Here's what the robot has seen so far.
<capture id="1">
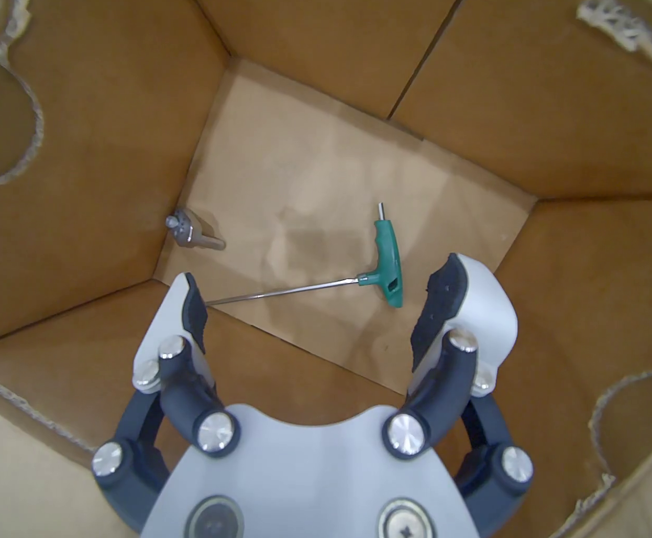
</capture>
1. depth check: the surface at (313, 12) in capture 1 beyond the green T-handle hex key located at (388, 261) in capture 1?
No
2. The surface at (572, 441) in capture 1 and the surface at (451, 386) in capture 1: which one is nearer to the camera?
surface at (451, 386) in capture 1
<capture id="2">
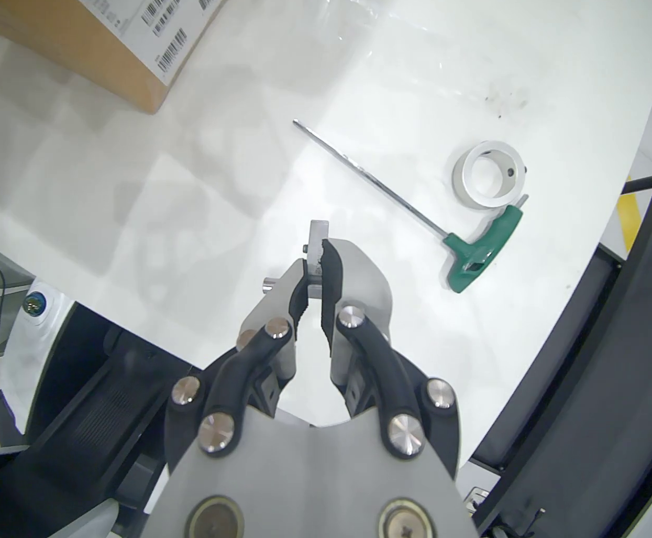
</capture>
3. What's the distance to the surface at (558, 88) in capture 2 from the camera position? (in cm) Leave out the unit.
18.6
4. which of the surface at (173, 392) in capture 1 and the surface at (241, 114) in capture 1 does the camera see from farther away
surface at (241, 114) in capture 1
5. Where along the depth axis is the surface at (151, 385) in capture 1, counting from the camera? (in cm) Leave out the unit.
7.6
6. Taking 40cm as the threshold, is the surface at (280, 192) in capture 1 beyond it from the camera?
No
